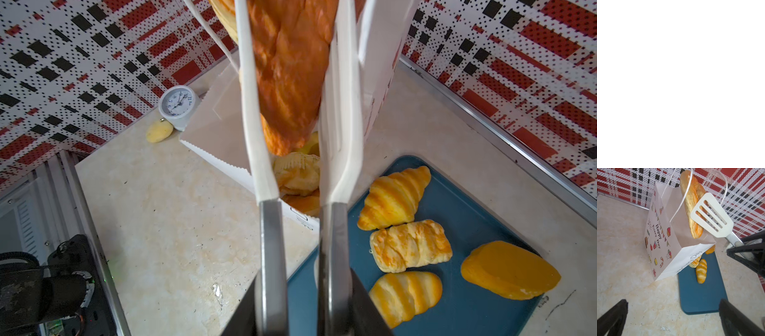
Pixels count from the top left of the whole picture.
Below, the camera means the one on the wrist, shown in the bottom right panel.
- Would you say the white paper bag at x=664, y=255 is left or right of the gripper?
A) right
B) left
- B
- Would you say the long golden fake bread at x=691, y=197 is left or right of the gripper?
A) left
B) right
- B
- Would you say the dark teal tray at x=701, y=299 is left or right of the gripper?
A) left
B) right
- B
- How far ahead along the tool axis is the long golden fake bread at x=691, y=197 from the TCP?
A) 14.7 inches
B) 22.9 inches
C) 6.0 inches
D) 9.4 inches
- C
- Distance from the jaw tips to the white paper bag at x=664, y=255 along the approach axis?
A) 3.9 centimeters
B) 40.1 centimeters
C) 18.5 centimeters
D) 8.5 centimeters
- C
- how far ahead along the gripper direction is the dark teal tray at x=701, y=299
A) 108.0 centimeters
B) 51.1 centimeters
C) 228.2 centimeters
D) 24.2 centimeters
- D
